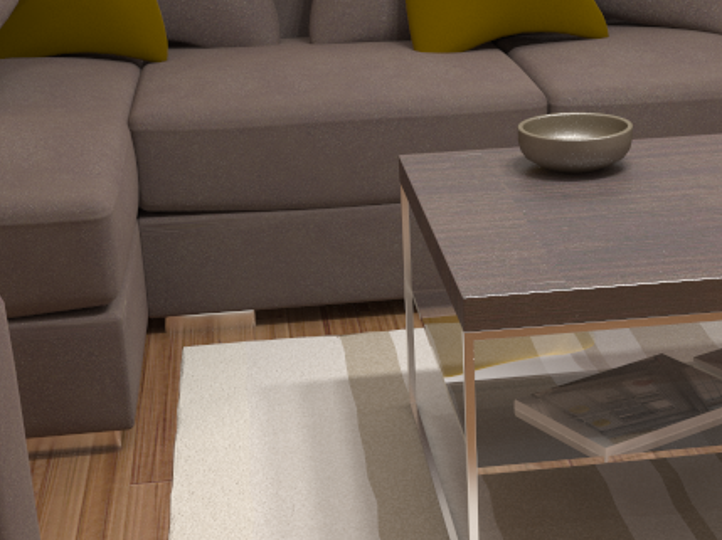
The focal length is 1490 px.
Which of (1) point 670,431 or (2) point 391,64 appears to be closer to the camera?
(1) point 670,431

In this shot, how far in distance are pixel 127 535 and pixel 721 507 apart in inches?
42.8

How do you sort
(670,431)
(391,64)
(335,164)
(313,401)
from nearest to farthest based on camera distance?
(670,431), (313,401), (335,164), (391,64)

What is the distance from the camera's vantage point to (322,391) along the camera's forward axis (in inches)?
130

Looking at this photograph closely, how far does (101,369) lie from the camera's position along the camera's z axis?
300 cm

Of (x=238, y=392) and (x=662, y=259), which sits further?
(x=238, y=392)

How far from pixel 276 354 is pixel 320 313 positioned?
282 millimetres

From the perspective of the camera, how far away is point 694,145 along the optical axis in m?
2.98

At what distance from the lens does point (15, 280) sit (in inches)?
115

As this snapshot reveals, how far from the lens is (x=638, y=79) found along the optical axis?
3.63 metres

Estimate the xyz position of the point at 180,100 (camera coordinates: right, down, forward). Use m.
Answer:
(-0.43, -0.40, 3.61)

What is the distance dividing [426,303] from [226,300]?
778mm

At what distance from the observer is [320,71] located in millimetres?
3743

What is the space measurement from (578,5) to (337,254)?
1.02 m

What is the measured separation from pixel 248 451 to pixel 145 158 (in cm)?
85

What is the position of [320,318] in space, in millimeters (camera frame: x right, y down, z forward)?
(-100, 123, 3741)

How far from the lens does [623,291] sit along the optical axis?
223 cm

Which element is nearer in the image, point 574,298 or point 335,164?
point 574,298

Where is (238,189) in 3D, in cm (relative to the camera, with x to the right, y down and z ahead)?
(-29, -19, 356)

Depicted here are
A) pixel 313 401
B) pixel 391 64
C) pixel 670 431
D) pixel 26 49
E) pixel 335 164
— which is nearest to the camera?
pixel 670 431

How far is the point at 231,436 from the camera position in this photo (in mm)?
3094

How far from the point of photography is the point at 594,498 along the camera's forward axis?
276 cm

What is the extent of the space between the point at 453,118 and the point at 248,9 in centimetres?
95
